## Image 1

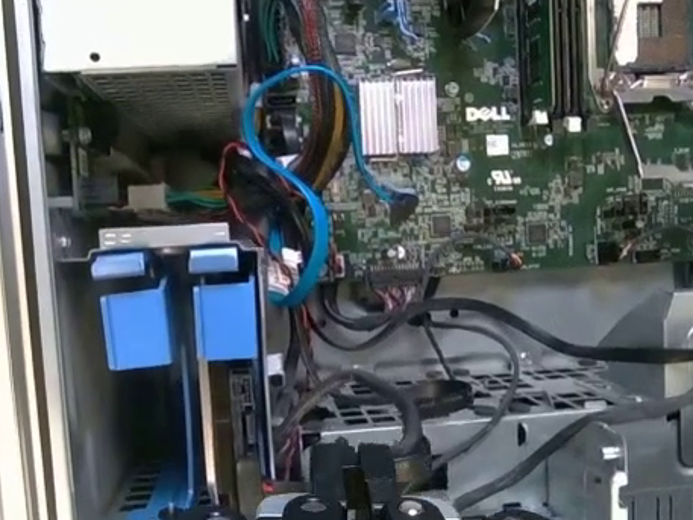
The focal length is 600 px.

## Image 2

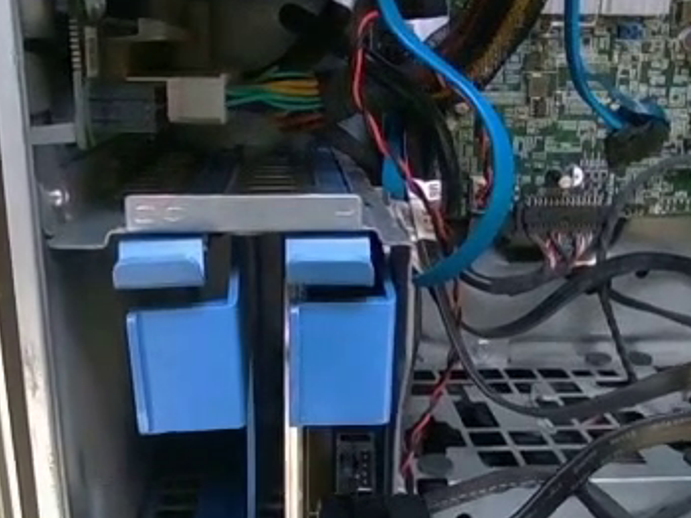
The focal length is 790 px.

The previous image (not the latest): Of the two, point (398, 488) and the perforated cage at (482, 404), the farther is the perforated cage at (482, 404).
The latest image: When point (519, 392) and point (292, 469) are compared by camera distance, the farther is point (519, 392).
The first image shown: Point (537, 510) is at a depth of 27.9 centimetres.
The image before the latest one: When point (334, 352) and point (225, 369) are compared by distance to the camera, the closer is point (225, 369).
